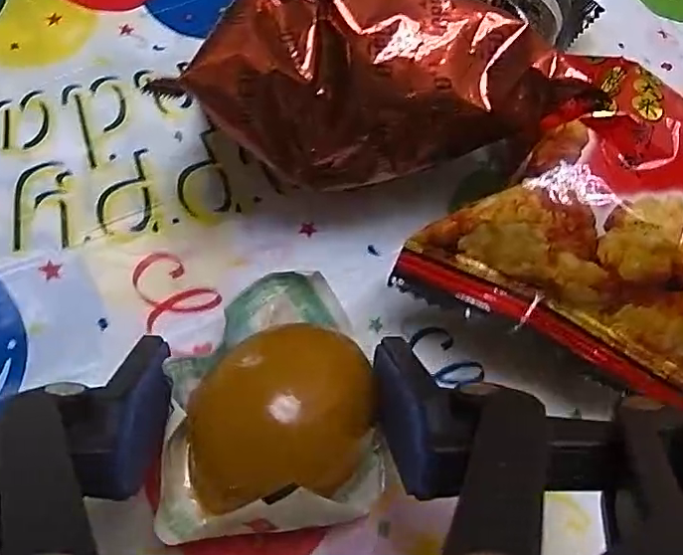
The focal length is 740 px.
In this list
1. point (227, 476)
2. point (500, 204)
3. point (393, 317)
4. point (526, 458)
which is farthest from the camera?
point (393, 317)

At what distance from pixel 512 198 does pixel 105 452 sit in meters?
0.100

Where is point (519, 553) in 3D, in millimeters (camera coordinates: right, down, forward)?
(18, 27, 68)

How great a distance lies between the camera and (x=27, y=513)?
71mm

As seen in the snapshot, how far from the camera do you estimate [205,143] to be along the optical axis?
0.204 metres

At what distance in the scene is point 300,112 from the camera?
160 mm

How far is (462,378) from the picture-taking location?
0.609 ft

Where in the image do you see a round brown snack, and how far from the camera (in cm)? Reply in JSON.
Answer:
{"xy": [280, 415], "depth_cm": 13.6}

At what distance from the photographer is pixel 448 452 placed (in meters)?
0.108

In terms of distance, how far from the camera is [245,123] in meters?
0.158

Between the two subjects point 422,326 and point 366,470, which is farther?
point 422,326

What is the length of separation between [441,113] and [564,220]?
0.036m

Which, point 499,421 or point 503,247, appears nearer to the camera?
point 499,421

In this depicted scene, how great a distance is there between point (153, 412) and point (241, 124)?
0.066 metres

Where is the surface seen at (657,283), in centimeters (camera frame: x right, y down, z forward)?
(7.0, 0.3, 15.6)

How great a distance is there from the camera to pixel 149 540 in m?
0.151

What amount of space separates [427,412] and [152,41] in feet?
0.512

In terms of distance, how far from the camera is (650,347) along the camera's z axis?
163 mm
